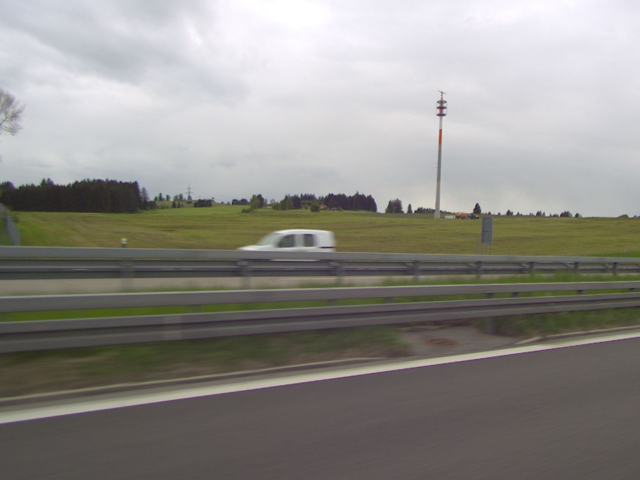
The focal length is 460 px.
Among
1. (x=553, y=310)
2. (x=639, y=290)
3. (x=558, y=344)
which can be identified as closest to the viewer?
(x=558, y=344)

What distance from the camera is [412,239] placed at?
7277 cm

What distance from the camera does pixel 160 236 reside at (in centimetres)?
5636

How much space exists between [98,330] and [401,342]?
13.1ft

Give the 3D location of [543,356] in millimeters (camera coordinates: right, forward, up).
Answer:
(3410, 6719, -1703)

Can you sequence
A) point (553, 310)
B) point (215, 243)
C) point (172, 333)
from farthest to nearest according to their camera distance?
point (215, 243) > point (553, 310) > point (172, 333)

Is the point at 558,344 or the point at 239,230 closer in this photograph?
the point at 558,344

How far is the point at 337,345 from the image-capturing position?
21.2 ft

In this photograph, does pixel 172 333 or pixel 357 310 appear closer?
pixel 172 333

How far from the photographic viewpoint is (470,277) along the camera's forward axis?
11.2 meters

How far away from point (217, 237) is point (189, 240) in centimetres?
711

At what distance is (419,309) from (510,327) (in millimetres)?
2203

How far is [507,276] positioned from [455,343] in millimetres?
5508

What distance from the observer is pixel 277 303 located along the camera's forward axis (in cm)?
699

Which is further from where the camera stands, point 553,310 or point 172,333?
point 553,310

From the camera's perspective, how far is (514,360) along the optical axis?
6.44 m

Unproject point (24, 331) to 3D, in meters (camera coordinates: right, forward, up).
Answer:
(-3.07, 5.13, -0.93)

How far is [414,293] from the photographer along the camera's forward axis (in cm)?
755

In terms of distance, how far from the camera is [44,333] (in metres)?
5.21

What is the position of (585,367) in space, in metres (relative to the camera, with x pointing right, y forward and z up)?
(3.64, 5.98, -1.68)

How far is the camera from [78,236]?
52054 mm

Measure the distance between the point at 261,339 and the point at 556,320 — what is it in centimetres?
575

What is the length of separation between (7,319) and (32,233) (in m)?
51.1
